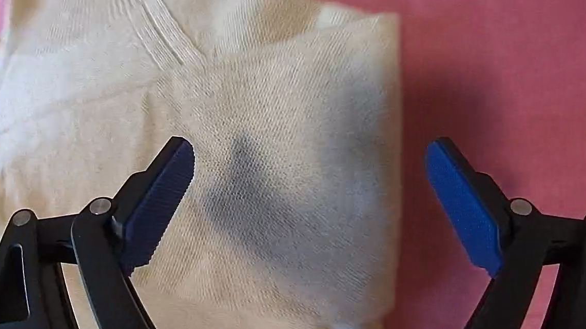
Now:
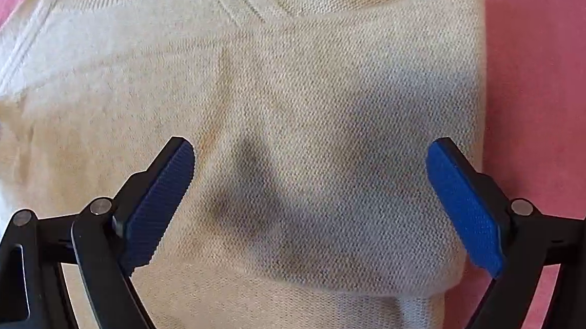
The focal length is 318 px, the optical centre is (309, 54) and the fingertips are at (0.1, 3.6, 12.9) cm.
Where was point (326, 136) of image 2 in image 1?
[239, 175]
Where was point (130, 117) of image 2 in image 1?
[78, 160]
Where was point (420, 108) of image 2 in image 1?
[326, 144]
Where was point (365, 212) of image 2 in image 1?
[282, 246]
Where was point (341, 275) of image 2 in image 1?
[266, 303]
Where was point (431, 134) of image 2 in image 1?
[340, 168]
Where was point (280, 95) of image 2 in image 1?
[197, 136]
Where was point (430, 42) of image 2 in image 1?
[335, 75]
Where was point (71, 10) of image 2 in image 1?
[26, 57]
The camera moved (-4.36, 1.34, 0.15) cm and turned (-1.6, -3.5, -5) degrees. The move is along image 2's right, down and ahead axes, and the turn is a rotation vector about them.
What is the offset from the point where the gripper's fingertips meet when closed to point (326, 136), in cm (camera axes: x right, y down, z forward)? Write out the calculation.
In image 1: (239, 175)
Lens distortion: too large to triangulate
Estimated depth ≈ 15.3 cm
Right of the camera ≈ 0.8 cm
Down from the camera ≈ 4.1 cm
Offset = (right, down, depth) - fingertips = (0.8, 4.1, 15.3) - (0.1, 3.6, 12.9) = (0.7, 0.5, 2.4) cm
Between the fingers? no
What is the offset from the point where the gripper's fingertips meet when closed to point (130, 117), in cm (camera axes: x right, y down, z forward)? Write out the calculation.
In image 1: (78, 160)
Lens distortion: too large to triangulate
Estimated depth ≈ 18.6 cm
Right of the camera ≈ -12.0 cm
Down from the camera ≈ 4.2 cm
Offset = (right, down, depth) - fingertips = (-12.0, 4.2, 18.6) - (0.1, 3.6, 12.9) = (-12.1, 0.6, 5.7) cm
Between the fingers? no
